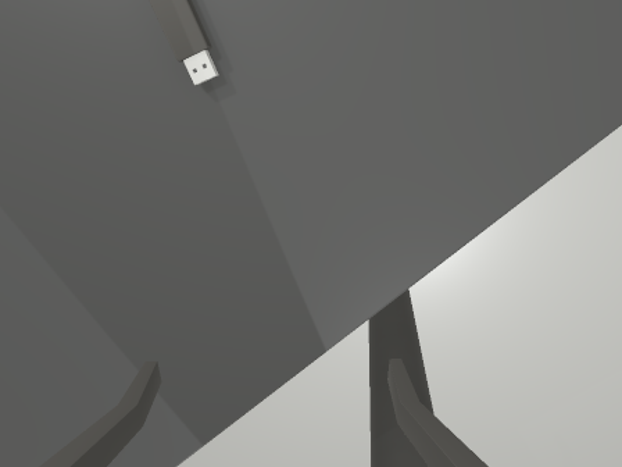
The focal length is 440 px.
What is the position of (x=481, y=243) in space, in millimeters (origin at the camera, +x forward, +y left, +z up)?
(1190, -468, -29)

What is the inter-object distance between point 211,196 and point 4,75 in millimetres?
120

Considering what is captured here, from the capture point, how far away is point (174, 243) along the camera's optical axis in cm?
25.1

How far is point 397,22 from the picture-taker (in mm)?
199

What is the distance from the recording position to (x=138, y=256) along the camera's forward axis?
256mm

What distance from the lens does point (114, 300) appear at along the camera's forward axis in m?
0.269

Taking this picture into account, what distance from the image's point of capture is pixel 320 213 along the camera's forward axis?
23.4 cm

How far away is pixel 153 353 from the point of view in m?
0.280

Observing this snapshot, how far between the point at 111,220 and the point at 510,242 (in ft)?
3.737

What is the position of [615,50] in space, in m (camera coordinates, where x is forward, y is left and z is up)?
(0.192, -0.134, 0.080)

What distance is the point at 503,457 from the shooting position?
144.1 cm

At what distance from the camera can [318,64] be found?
209 mm

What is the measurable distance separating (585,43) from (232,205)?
0.601 ft

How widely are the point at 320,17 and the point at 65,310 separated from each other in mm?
229
